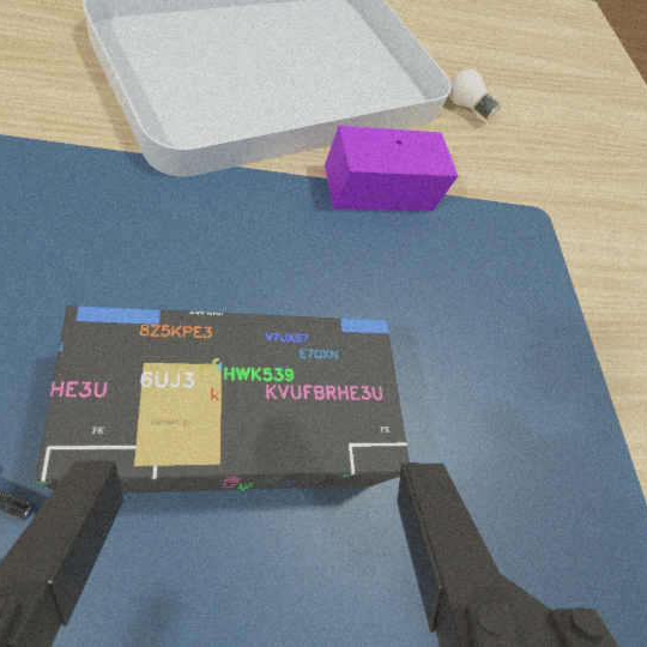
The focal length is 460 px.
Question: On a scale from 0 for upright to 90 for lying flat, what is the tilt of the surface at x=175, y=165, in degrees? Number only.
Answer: 0

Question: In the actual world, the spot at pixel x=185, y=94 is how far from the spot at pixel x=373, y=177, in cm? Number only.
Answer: 17

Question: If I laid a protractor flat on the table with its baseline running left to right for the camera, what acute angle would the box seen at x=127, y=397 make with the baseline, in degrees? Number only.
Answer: 5

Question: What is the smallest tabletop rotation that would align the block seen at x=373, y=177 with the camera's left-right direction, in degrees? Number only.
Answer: 10

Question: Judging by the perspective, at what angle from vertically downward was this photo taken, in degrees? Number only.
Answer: 31

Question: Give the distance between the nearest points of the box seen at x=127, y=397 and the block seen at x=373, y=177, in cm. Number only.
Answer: 12

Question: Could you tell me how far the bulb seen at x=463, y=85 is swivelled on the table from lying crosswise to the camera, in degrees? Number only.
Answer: 47

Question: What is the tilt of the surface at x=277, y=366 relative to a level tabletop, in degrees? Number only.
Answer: 0

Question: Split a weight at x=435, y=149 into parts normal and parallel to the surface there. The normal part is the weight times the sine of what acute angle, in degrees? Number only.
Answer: 90

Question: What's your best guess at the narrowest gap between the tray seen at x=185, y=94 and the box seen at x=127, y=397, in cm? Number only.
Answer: 13

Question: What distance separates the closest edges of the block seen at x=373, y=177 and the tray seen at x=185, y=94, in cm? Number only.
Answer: 2

